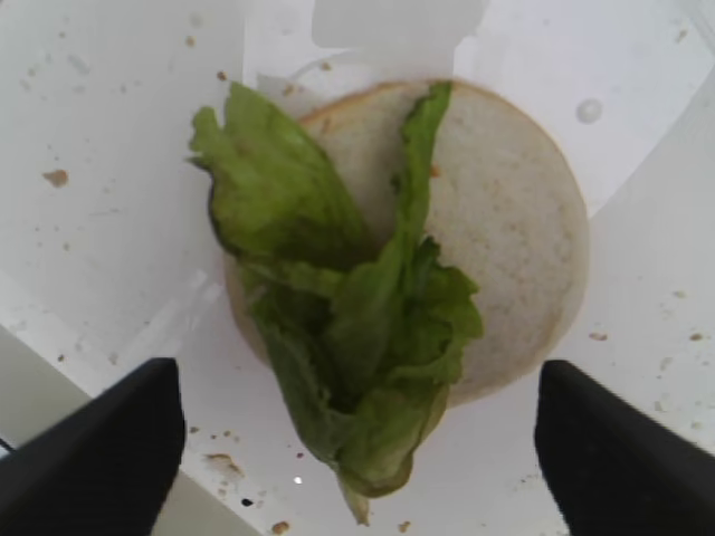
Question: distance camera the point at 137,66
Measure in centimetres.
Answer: Depth: 14.0 cm.

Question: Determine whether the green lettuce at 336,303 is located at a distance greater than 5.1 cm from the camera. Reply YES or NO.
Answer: YES

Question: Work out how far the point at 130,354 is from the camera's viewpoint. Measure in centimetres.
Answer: Approximately 17.4 cm.

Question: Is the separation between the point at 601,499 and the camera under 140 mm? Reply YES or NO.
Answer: YES

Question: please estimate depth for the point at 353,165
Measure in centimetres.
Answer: Somewhere near 13.3 cm.

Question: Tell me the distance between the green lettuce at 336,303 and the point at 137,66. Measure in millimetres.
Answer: Roughly 81 mm.

